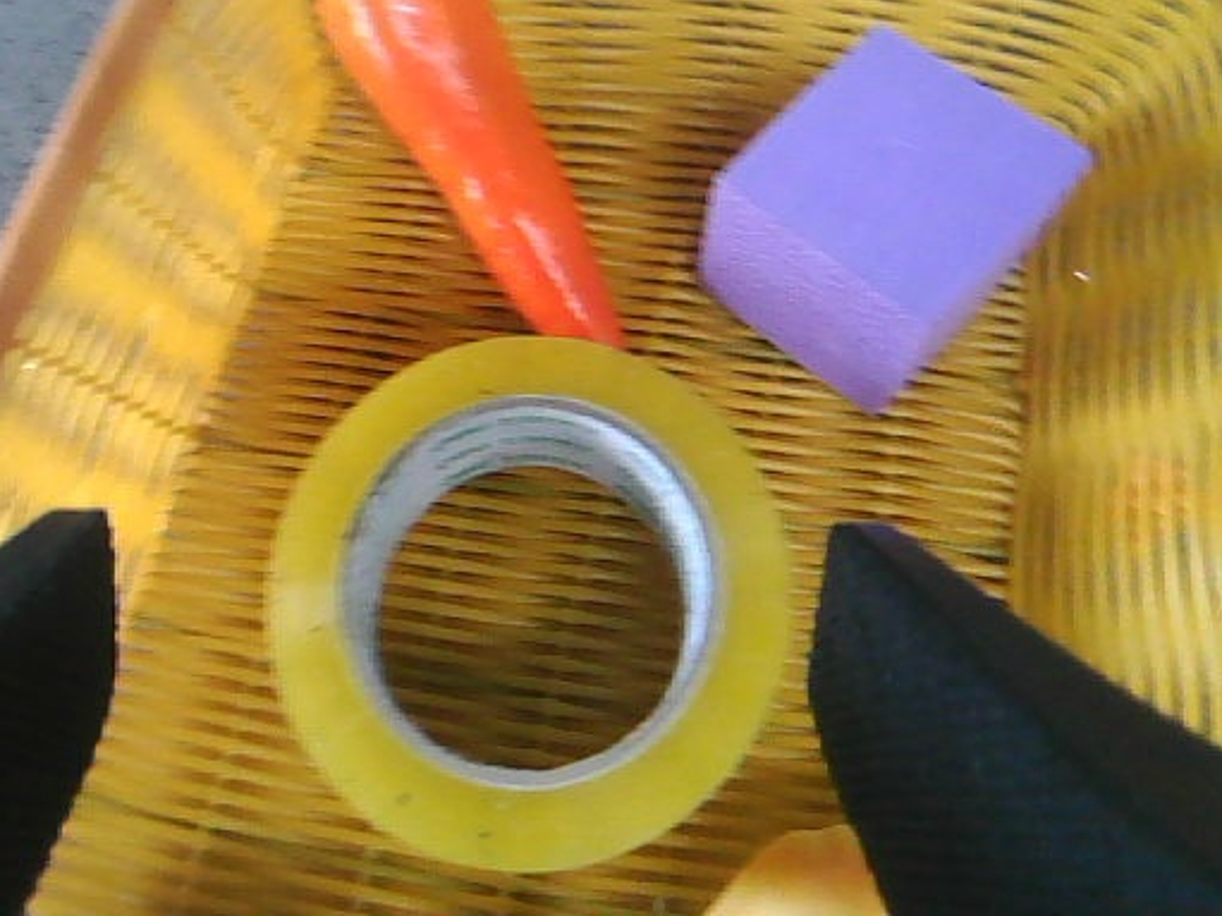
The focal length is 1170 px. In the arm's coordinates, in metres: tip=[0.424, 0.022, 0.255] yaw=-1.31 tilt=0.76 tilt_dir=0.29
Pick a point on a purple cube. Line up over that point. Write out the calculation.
Purple cube: at (869, 221)
Spot straight below the gripper: (523, 739)
Gap right in the picture ≈ 0.082 m
Gap up in the picture ≈ 0.104 m
Picture right, in the arm's axes = (cos(yaw), sin(yaw)) = (cos(-1.31), sin(-1.31)) = (0.258, -0.966)
Picture up, in the arm's axes = (-sin(yaw), cos(yaw)) = (0.966, 0.258)
Move = gap right × picture right + gap up × picture up = 0.082 × (0.258, -0.966) + 0.104 × (0.966, 0.258) = (0.122, -0.052) m
New position = tip + move = (0.424, 0.022) + (0.122, -0.052) = (0.546, -0.030) m
Distance to move = √(0.122² + (-0.052)²) = 0.133 m
Lined up already (within 0.02 m)? 0.133 ≥ 0.02, so no
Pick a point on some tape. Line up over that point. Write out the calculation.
Tape: at (503, 402)
Spot straight below the gripper: (523, 739)
Gap right in the picture ≈ -0.001 m
Gap up in the picture ≈ 0.070 m
Picture right, in the arm's axes = (cos(yaw), sin(yaw)) = (cos(-1.31), sin(-1.31)) = (0.258, -0.966)
Picture up, in the arm's axes = (-sin(yaw), cos(yaw)) = (0.966, 0.258)
Move = gap right × picture right + gap up × picture up = -0.001 × (0.258, -0.966) + 0.070 × (0.966, 0.258) = (0.067, 0.019) m
New position = tip + move = (0.424, 0.022) + (0.067, 0.019) = (0.491, 0.041) m
Distance to move = √(0.067² + 0.019²) = 0.070 m
Lined up already (within 0.02 m)? 0.070 ≥ 0.02, so no
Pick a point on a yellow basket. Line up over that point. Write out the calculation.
Yellow basket: at (225, 257)
Spot straight below the gripper: (523, 739)
Gap right in the picture ≈ -0.076 m
Gap up in the picture ≈ 0.125 m
Picture right, in the arm's axes = (cos(yaw), sin(yaw)) = (cos(-1.31), sin(-1.31)) = (0.258, -0.966)
Picture up, in the arm's axes = (-sin(yaw), cos(yaw)) = (0.966, 0.258)
Move = gap right × picture right + gap up × picture up = -0.076 × (0.258, -0.966) + 0.125 × (0.966, 0.258) = (0.101, 0.106) m
New position = tip + move = (0.424, 0.022) + (0.101, 0.106) = (0.525, 0.128) m
Distance to move = √(0.101² + 0.106²) = 0.146 m
Lined up already (within 0.02 m)? 0.146 ≥ 0.02, so no
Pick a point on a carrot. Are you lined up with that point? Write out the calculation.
Carrot: at (407, 13)
Spot straight below the gripper: (523, 739)
Gap right in the picture ≈ -0.023 m
Gap up in the picture ≈ 0.174 m
Picture right, in the arm's axes = (cos(yaw), sin(yaw)) = (cos(-1.31), sin(-1.31)) = (0.258, -0.966)
Picture up, in the arm's axes = (-sin(yaw), cos(yaw)) = (0.966, 0.258)
Move = gap right × picture right + gap up × picture up = -0.023 × (0.258, -0.966) + 0.174 × (0.966, 0.258) = (0.162, 0.067) m
New position = tip + move = (0.424, 0.022) + (0.162, 0.067) = (0.586, 0.089) m
Distance to move = √(0.162² + 0.067²) = 0.175 m
Lined up (within 0.02 m)? 0.175 ≥ 0.02, so no
